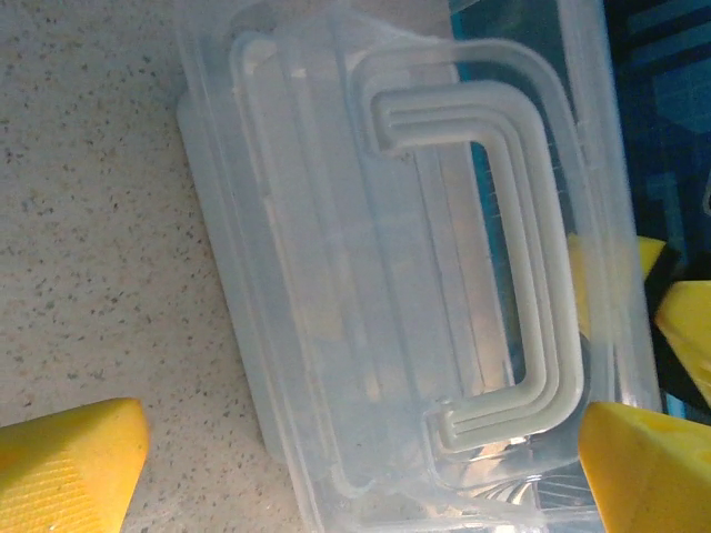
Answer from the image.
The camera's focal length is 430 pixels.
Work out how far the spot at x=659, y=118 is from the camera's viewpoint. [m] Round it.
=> The camera is 0.57 m from the spot at x=659, y=118.
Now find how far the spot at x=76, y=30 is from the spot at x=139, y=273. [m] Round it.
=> ~0.13 m
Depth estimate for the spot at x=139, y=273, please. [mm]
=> It's roughly 233 mm from the lens.
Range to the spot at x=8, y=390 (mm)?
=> Around 183 mm.
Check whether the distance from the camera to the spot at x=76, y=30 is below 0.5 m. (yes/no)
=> yes
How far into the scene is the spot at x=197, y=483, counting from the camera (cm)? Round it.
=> Somewhere near 25 cm.
